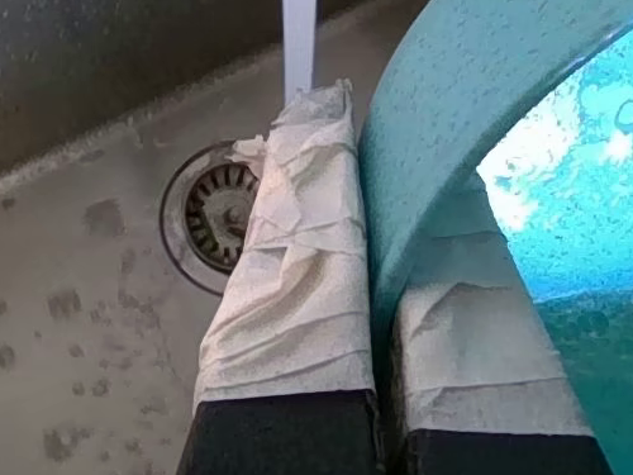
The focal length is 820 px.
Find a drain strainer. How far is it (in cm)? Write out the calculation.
Location: (209, 193)
Opposite edges: (189, 279), (222, 143)
Size in pixels = √((222 - 189)² + (279 - 143)²) = 140 px
Actual size ≈ 10.4 cm
Distance = focal length × actual size / size in pixels = 820 × 10.4 / 140 = 60.9 cm
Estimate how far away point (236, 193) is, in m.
0.59
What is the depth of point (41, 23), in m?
0.47
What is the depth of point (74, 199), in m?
0.58
